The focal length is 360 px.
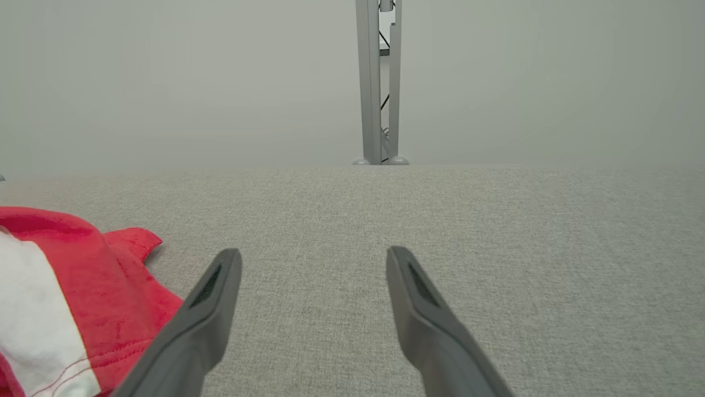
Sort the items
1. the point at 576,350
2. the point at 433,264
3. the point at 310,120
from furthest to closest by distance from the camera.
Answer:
the point at 310,120
the point at 433,264
the point at 576,350

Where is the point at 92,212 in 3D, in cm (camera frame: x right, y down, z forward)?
(-27.6, 1.3, 34.9)

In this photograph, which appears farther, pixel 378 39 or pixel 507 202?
pixel 378 39

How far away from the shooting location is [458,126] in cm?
69.8

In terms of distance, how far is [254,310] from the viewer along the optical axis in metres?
0.221

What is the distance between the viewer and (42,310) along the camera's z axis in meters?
0.145

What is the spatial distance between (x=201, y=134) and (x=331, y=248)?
582mm

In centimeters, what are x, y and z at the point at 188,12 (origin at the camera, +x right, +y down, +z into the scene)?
(-29.0, -32.9, 62.2)

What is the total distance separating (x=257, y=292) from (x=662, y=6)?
0.700 meters

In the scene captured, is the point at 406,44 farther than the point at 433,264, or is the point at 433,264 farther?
the point at 406,44

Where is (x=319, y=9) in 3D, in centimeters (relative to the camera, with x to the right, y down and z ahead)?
(-5.8, -31.0, 61.0)

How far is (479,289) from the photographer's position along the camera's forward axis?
0.232 metres

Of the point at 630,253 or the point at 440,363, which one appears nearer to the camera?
the point at 440,363

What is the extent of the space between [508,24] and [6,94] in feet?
3.374

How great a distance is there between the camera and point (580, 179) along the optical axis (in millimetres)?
374

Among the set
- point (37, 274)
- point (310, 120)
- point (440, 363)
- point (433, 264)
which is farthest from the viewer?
point (310, 120)

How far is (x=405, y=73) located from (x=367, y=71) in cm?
6.6

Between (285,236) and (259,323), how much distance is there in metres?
0.091

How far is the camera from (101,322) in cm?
15.9

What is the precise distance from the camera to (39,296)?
149 millimetres

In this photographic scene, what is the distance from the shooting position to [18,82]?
71.0 cm

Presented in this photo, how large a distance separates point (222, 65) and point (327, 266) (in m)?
0.555

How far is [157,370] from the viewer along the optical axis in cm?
6.0
